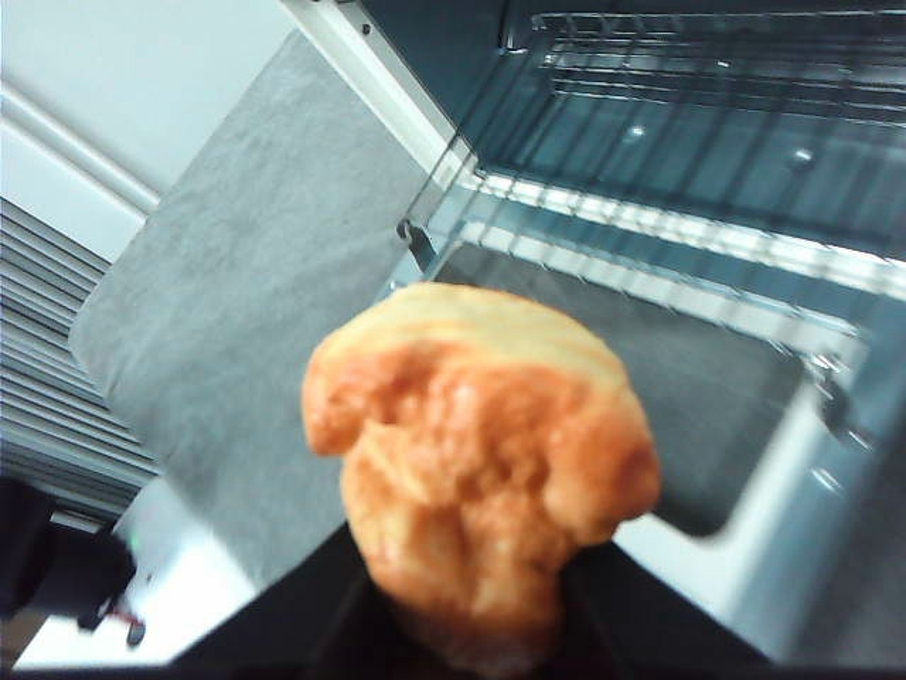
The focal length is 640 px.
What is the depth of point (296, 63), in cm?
75.8
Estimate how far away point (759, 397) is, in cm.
30.4
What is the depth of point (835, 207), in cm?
30.3
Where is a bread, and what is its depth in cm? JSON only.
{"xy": [482, 459], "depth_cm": 7.8}
